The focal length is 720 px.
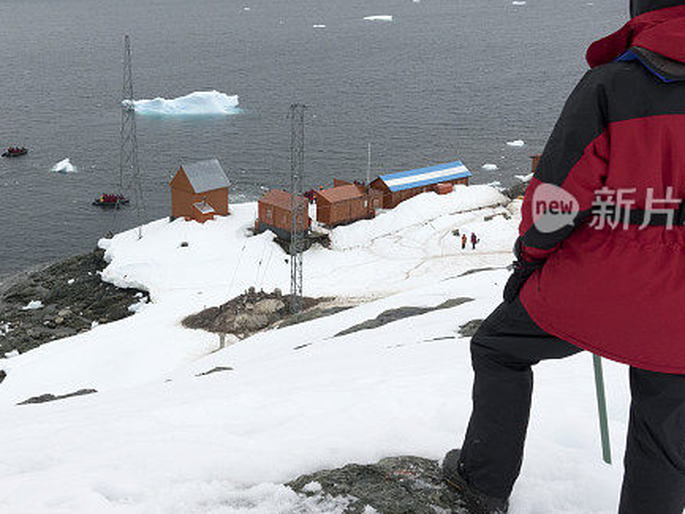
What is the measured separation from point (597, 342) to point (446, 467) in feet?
4.55

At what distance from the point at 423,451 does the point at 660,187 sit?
2.26m

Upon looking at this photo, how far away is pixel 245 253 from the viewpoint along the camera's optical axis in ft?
105

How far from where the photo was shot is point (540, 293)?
314cm

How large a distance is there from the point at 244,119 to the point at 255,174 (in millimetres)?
15961

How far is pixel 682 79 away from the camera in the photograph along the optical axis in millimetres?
2699

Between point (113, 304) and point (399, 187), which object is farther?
point (399, 187)

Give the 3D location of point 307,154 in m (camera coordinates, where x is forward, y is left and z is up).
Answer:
(50.76, 2.50, 7.26)

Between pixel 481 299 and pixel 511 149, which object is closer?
pixel 481 299

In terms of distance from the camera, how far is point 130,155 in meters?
48.0

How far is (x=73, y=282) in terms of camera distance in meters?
30.4

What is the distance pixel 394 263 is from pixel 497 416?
2758 cm

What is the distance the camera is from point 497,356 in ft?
11.3

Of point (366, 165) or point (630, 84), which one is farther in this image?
point (366, 165)

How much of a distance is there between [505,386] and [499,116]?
62.1 m

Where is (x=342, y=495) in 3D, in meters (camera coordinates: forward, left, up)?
(3.99, 0.01, -1.27)

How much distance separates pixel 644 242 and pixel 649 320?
288 mm

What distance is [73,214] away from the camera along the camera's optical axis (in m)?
39.0

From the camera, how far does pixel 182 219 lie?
3513 centimetres

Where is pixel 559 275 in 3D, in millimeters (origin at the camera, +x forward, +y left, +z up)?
(3043, -854, -70)

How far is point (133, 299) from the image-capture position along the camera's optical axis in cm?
2869

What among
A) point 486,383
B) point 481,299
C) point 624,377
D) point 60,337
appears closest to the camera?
point 486,383

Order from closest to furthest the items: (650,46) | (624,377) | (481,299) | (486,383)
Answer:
(650,46), (486,383), (624,377), (481,299)
